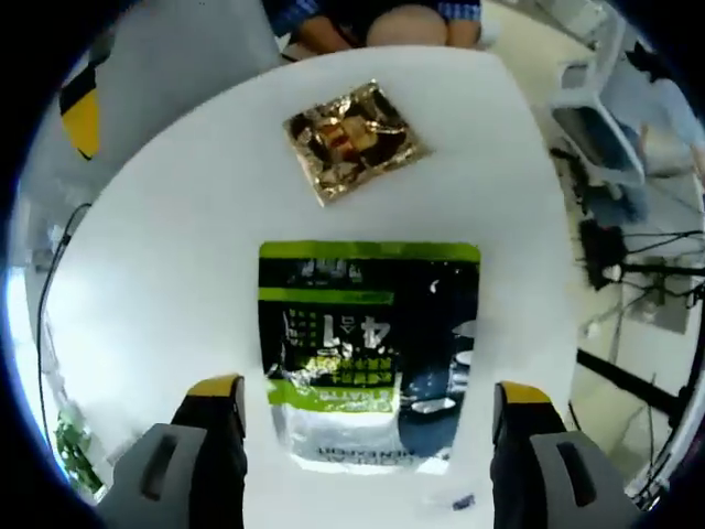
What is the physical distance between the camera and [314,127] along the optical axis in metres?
0.11

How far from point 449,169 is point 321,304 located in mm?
98

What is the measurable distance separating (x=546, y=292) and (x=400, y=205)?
0.10 meters

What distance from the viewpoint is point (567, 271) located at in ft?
0.36

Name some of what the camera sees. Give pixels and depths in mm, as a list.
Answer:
- crumpled gold wrapper (353, 138): 110 mm
- pouch (369, 341): 114 mm

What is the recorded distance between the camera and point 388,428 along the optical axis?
11.9cm

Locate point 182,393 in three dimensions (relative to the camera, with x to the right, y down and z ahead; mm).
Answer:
(-148, 95, 124)

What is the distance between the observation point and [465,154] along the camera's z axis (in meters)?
0.11

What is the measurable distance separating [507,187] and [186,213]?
198mm

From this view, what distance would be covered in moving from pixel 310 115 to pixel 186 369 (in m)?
0.19

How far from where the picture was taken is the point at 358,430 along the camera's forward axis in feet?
0.39

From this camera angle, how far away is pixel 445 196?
0.11 metres

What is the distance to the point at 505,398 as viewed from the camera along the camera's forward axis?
7.7 cm

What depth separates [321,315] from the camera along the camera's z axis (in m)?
0.11

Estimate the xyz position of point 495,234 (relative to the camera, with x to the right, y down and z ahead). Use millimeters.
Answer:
(69, -22, 112)
